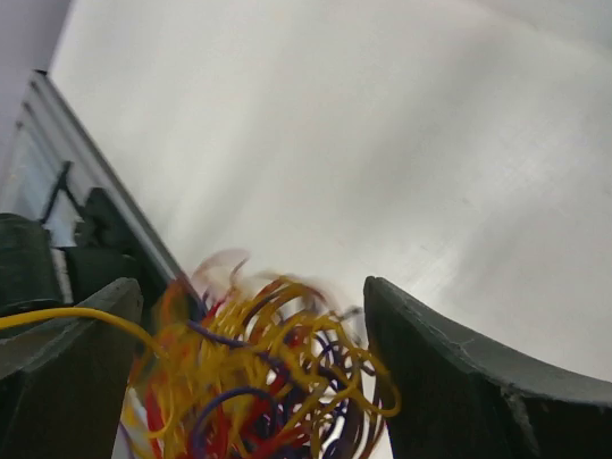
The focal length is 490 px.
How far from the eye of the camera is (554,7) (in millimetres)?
237

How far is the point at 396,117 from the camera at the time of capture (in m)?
0.283

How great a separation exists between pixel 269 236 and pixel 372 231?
80 mm

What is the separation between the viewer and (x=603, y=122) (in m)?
0.226

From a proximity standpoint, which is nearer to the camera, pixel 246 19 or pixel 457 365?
pixel 457 365

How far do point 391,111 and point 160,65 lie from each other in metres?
0.228

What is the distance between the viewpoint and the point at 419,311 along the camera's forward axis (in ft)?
0.372

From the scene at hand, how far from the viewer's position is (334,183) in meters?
0.308

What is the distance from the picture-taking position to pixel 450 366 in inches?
3.42

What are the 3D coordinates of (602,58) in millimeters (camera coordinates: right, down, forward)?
(127, -74, 226)

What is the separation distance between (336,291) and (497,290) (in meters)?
0.094

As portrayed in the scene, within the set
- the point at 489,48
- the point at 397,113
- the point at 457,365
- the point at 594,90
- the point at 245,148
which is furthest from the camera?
the point at 245,148

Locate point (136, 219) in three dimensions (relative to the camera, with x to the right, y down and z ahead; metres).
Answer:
(-0.152, -0.009, 0.426)

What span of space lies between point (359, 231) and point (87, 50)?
36.9 cm

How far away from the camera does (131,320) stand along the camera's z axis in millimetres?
134

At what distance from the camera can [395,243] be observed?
28.4 centimetres

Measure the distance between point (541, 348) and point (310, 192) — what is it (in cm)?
15.4

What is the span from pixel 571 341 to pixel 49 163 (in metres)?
0.530

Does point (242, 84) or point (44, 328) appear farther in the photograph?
point (242, 84)

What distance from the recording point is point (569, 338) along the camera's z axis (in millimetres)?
233

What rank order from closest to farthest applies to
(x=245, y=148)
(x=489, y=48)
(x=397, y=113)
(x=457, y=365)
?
(x=457, y=365) < (x=489, y=48) < (x=397, y=113) < (x=245, y=148)

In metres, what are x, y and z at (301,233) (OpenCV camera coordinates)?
(-0.004, 0.003, 0.323)
